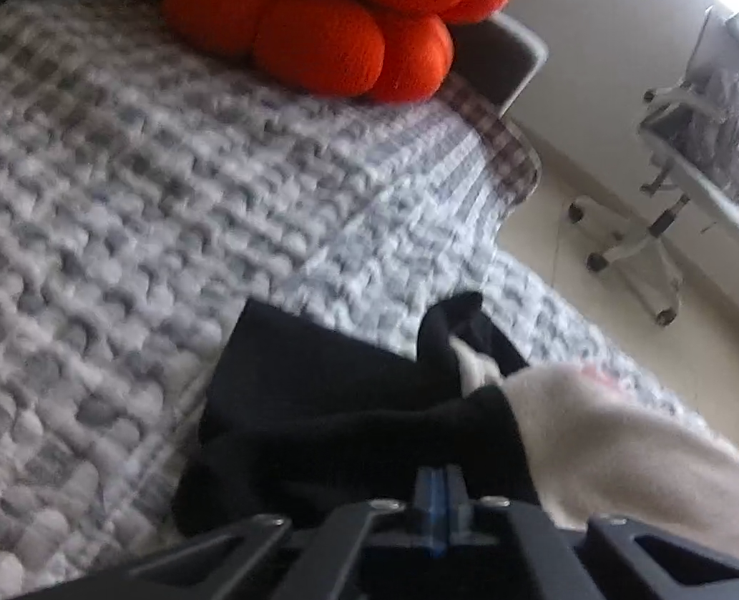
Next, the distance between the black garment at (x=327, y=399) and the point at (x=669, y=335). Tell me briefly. As the crow flies, the black garment at (x=327, y=399) to the point at (x=669, y=335) is 164.8 centimeters.
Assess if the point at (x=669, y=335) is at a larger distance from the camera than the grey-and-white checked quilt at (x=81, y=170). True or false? true
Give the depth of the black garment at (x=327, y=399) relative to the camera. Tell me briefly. The estimated depth of the black garment at (x=327, y=399) from the camera is 21.4 centimeters.
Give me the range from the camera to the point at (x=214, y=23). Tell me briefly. Along the camera's viewing axis, the point at (x=214, y=23) is 43.2 centimeters out.
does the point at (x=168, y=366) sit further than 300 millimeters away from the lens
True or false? false
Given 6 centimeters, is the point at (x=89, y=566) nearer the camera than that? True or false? false
